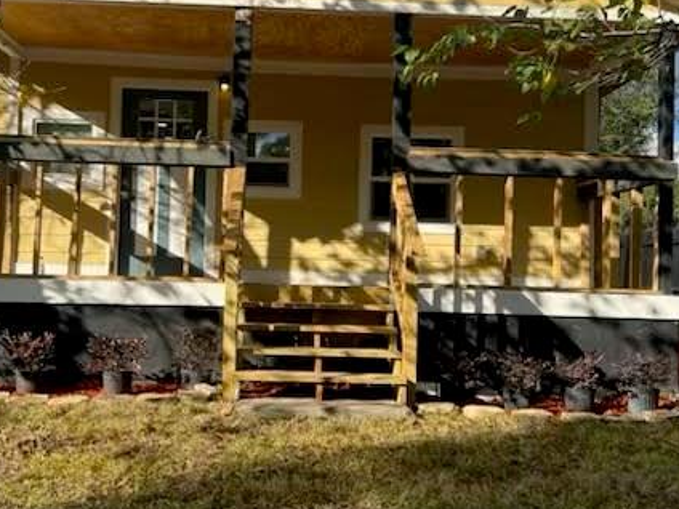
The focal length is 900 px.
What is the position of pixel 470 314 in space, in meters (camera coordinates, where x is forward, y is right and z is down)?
(7.53, 1.09, 0.50)

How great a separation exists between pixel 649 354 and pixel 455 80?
12.3ft

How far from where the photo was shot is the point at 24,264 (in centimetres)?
946

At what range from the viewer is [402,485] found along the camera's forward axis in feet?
15.6

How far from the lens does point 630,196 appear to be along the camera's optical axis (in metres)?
9.51

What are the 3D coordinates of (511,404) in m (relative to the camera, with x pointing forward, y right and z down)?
(7.16, 1.36, 1.19)

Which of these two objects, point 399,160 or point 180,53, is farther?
point 180,53

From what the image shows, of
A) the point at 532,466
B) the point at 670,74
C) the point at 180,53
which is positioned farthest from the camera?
the point at 180,53

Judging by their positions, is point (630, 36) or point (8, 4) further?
point (8, 4)

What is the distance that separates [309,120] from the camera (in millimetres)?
9737

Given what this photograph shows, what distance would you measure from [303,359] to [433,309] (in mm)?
1478

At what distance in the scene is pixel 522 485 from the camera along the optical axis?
479cm

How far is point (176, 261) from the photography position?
961cm

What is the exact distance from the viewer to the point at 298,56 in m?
9.64

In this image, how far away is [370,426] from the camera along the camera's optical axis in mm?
6240

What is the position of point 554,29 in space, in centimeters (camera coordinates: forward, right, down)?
(419, 100, -104)

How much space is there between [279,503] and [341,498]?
0.32 meters

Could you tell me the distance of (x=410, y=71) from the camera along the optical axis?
5.08m

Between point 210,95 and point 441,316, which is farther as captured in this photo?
point 210,95

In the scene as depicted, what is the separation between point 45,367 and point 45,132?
3.45 metres

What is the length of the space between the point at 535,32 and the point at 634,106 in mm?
20744

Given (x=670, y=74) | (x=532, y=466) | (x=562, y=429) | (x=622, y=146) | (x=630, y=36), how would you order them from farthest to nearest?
(x=622, y=146) > (x=670, y=74) > (x=562, y=429) > (x=532, y=466) > (x=630, y=36)

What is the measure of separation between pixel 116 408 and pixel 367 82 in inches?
192
